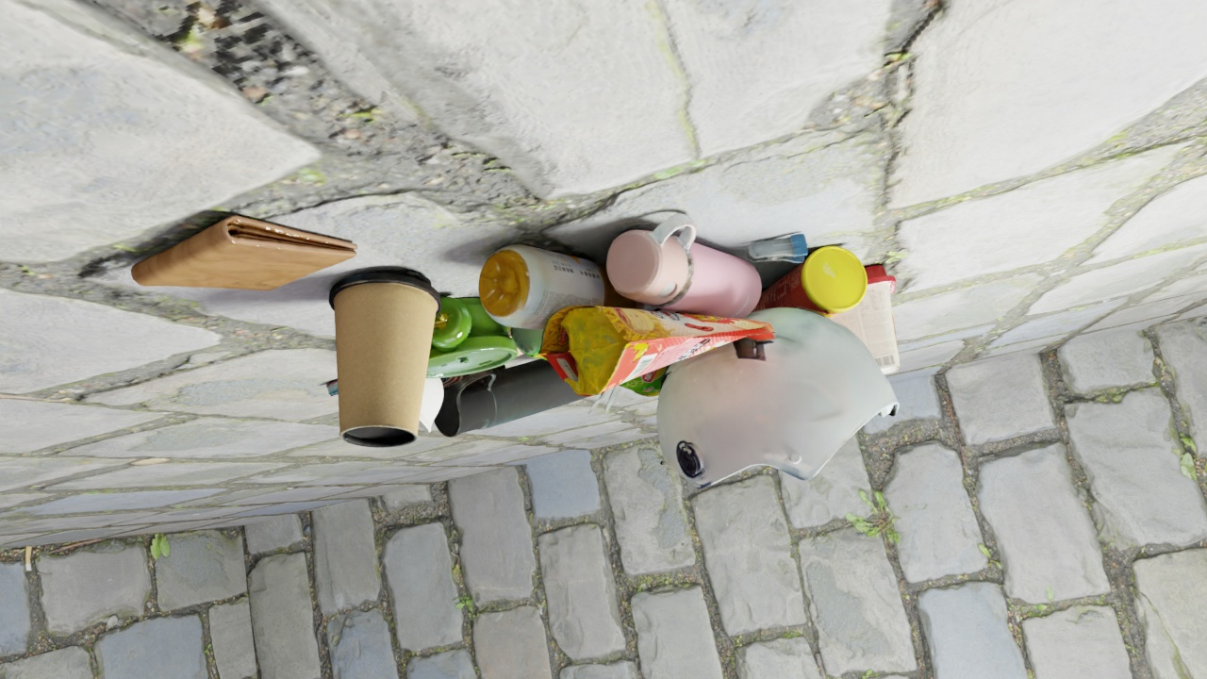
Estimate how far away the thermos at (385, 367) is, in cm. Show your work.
Opposite edges: (385, 266), (385, 446)
True size across the line of sight: about 15.0 cm
Size in the image = 446 - 266 = 180 px
Focal length: about 870 px
Depth = focal length * true size / size in the image = 870 * 15.0 / 180 = 72.5 cm
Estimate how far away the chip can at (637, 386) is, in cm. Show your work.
Opposite edges: (512, 339), (662, 384)
True size across the line of sight: about 16.4 cm
Size in the image = sqrt((662 - 512)^2 + (384 - 339)^2) = 157 px
Depth = focal length * true size / size in the image = 870 * 16.4 / 157 = 90.9 cm
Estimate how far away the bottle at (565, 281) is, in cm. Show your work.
Opposite edges: (482, 303), (633, 304)
True size across the line of sight: about 13.4 cm
Size in the image = sqrt((633 - 482)^2 + (304 - 303)^2) = 151 px
Depth = focal length * true size / size in the image = 870 * 13.4 / 151 = 77.2 cm
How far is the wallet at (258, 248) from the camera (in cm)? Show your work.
Opposite edges: (132, 276), (356, 245)
True size across the line of sight: about 15.8 cm
Size in the image = sqrt((356 - 132)^2 + (276 - 245)^2) = 226 px
Depth = focal length * true size / size in the image = 870 * 15.8 / 226 = 60.8 cm
